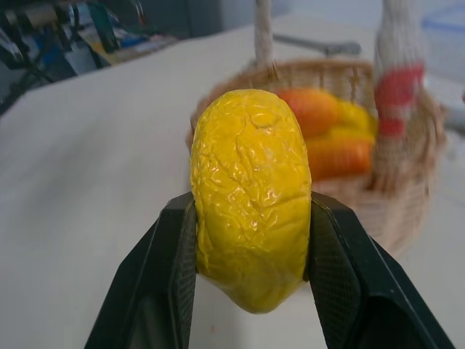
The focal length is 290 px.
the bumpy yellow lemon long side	7.0 cm
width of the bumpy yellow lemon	3.3 cm
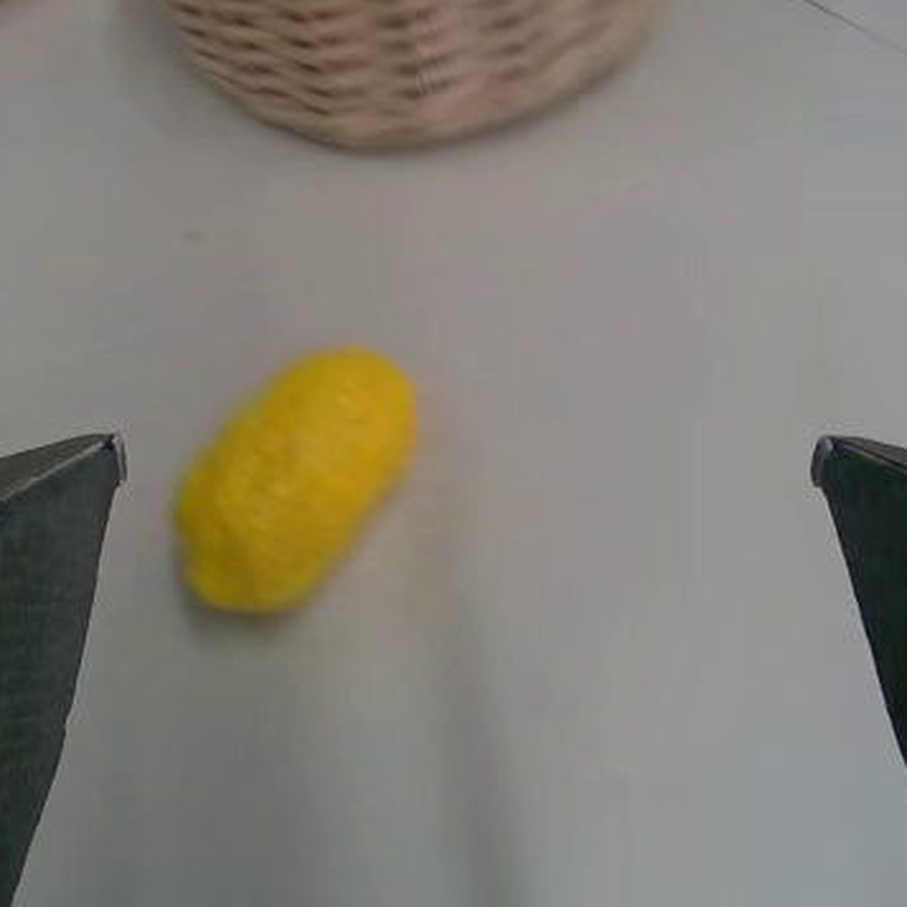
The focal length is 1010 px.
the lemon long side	7.7 cm
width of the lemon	4.2 cm
